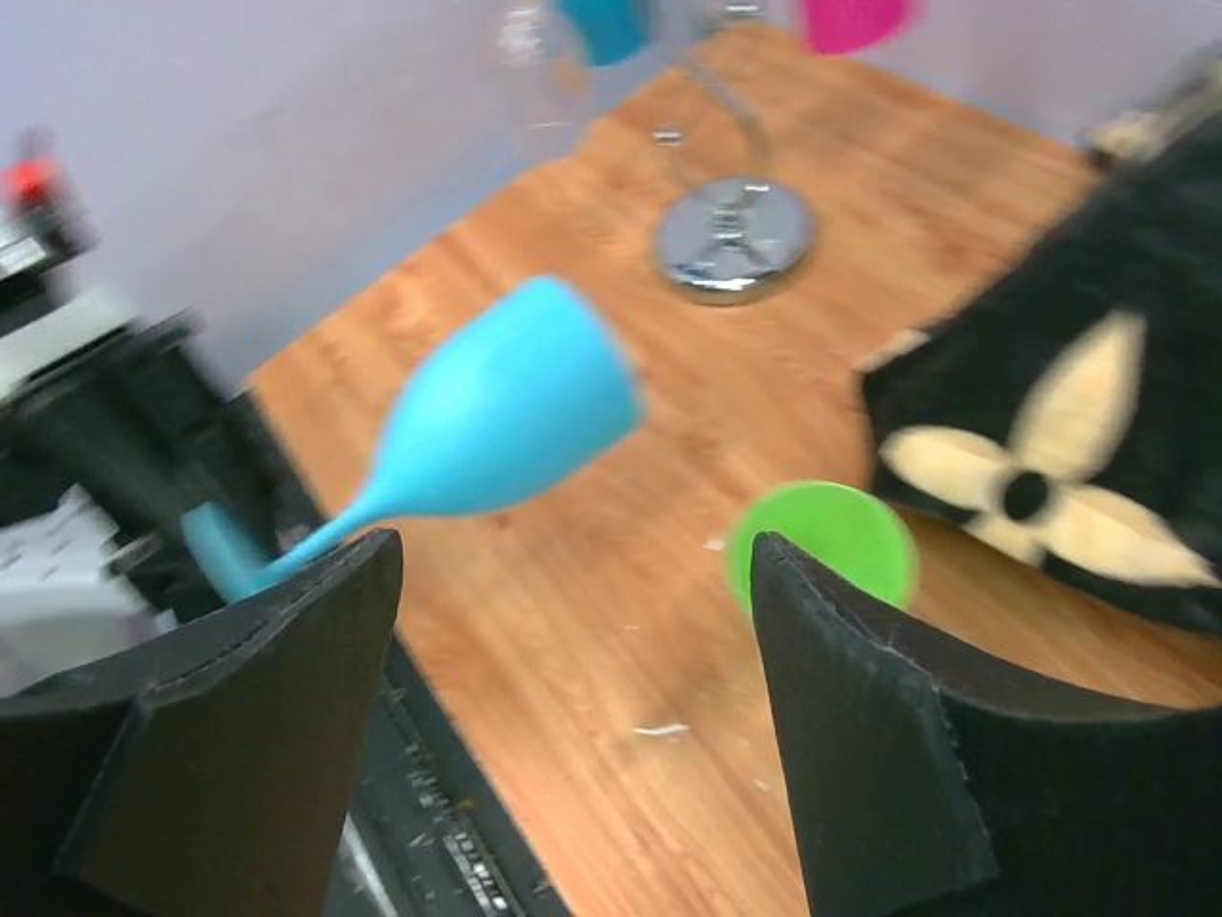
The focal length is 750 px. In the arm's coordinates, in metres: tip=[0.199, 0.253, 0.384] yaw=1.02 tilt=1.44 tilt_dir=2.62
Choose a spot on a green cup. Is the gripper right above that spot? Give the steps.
Green cup: pixel (837, 524)
Going straight down, the gripper lands at: (741, 802)
Error right in the image: about 0.073 m
Error up in the image: about 0.111 m
Image right, in the arm's axes = (cos(yaw), sin(yaw)) = (cos(1.02), sin(1.02)) = (0.523, 0.852)
Image up, in the arm's axes = (-sin(yaw), cos(yaw)) = (-0.852, 0.523)
Move = error right * image right + error up * image up = 0.073 * (0.523, 0.852) + 0.111 * (-0.852, 0.523) = (-0.056, 0.120) m
New position = tip + move = (0.199, 0.253) + (-0.056, 0.120) = (0.143, 0.373) m
Length of the move = sqrt((-0.056)^2 + 0.120^2) = 0.132 m
Lined up (within 0.02 m)? 0.132 >= 0.02, so no
